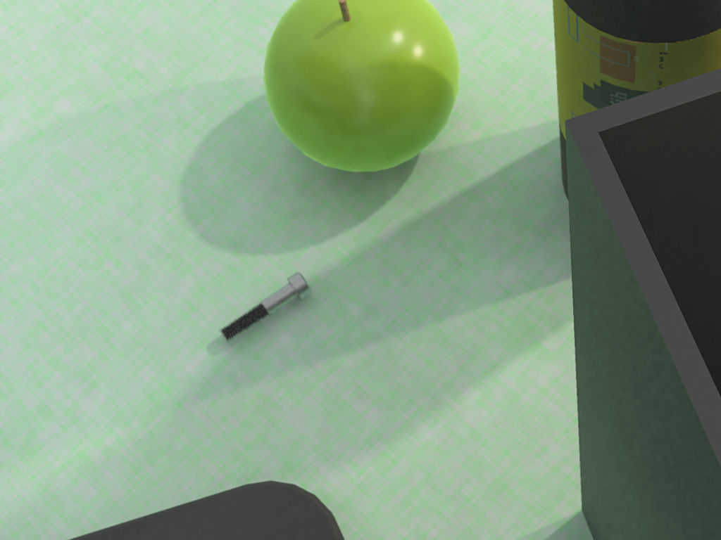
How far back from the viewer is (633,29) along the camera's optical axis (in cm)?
36.4

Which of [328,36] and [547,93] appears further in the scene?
[547,93]

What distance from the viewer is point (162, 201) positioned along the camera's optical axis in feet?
1.663

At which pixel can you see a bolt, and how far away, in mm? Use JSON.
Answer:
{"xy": [269, 305], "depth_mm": 472}

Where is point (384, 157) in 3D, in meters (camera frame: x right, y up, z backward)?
(0.008, 0.038, -0.467)

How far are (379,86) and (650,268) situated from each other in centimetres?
23.8

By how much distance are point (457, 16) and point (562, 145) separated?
0.094 m

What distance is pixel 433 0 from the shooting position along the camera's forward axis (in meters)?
0.530

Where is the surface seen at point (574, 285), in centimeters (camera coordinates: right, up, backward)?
(4.5, -0.3, -28.9)

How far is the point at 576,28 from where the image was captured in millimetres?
381

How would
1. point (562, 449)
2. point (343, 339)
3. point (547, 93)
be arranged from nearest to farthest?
point (562, 449)
point (343, 339)
point (547, 93)

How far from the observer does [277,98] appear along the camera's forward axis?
1.525 feet

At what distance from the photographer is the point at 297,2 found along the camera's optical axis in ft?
1.542

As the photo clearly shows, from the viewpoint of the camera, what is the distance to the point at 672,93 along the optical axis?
236 mm

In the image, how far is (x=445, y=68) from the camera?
1.512 feet

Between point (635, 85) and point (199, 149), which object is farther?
point (199, 149)

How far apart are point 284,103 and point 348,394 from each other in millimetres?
100

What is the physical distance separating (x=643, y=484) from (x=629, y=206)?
81 millimetres
